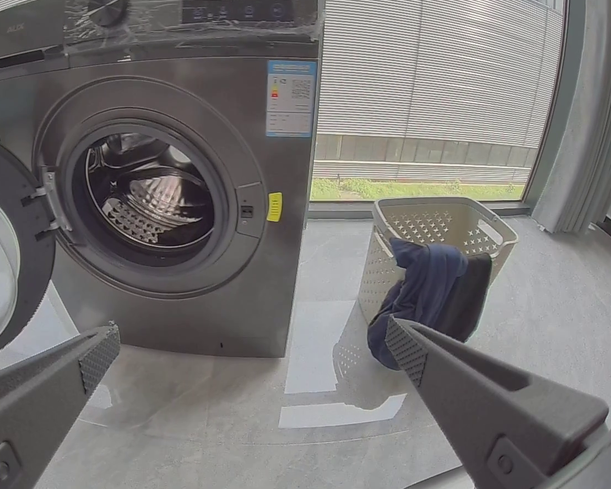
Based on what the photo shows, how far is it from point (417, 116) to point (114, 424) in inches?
60.47

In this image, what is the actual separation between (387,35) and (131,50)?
106.7cm

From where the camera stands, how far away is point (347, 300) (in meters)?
0.980

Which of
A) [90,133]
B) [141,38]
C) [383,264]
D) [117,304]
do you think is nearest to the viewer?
[141,38]

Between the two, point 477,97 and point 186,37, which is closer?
point 186,37

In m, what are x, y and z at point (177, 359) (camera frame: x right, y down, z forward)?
(-0.329, 0.322, 0.713)

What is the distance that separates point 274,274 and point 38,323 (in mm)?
790

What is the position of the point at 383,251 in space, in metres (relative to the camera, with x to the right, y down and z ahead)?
(0.202, 0.021, 0.751)

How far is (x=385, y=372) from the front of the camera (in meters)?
0.774

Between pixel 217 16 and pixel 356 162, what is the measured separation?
108.9 cm

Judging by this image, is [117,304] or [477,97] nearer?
[117,304]

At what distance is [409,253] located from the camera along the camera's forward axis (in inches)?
24.39

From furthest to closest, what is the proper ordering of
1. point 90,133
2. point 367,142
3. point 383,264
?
point 367,142 → point 383,264 → point 90,133

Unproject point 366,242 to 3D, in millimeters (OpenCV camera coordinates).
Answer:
(259, -6, 1247)

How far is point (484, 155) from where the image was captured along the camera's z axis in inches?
55.18

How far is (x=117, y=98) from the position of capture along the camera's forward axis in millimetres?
327

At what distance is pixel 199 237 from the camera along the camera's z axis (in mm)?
585

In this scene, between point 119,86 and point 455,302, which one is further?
point 455,302

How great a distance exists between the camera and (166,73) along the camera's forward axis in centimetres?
31.4

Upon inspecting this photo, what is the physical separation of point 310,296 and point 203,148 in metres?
0.676

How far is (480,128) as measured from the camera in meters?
1.298

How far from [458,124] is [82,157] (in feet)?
4.937

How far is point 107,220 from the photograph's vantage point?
531 mm
